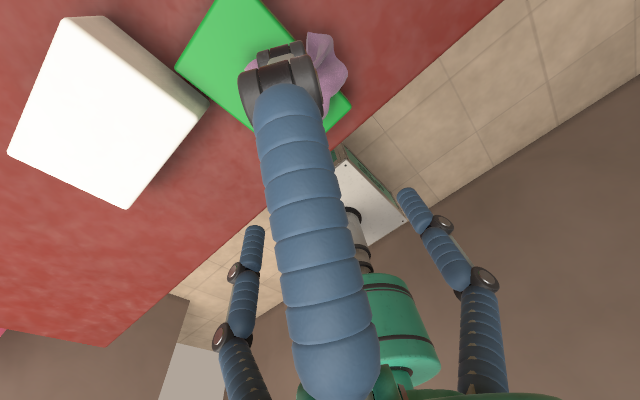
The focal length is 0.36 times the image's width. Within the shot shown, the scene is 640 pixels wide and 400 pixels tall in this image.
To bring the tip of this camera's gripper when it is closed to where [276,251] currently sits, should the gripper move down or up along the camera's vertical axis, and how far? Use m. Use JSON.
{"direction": "down", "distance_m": 0.027}

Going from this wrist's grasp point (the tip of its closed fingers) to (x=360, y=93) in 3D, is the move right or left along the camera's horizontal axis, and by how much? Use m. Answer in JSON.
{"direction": "right", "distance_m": 0.079}

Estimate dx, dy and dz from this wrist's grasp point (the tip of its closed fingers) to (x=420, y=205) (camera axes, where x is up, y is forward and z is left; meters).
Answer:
(-0.021, -0.004, -0.071)

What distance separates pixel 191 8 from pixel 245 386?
0.483 metres

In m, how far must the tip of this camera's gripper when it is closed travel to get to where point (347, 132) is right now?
0.373

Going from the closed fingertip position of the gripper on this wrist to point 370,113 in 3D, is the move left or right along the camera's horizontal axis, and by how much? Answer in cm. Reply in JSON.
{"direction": "right", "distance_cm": 10.4}

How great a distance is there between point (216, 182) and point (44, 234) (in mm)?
458

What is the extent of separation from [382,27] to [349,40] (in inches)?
2.28

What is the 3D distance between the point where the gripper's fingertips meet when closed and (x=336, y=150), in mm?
1006

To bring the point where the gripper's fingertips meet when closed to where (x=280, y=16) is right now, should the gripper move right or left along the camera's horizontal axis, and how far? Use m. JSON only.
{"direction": "left", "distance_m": 0.062}

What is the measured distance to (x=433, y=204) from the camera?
5.624ft

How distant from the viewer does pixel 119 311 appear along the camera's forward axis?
2.736 feet

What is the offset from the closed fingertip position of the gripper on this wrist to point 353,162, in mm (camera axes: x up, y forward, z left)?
(161, 986, -160)

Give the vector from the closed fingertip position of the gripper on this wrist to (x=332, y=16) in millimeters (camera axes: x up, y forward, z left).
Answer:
(279, 219, -21)

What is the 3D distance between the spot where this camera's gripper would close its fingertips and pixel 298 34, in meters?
0.346

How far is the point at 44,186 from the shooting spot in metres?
0.522

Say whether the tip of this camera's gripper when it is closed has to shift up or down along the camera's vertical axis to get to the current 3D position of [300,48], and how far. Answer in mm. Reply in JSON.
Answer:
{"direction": "up", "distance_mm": 37}

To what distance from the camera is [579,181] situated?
3.976 feet

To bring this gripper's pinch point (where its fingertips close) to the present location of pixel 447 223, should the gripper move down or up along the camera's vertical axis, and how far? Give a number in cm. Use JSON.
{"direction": "down", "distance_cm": 3.2}

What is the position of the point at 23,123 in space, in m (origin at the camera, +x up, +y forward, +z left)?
(0.113, 0.360, 0.438)
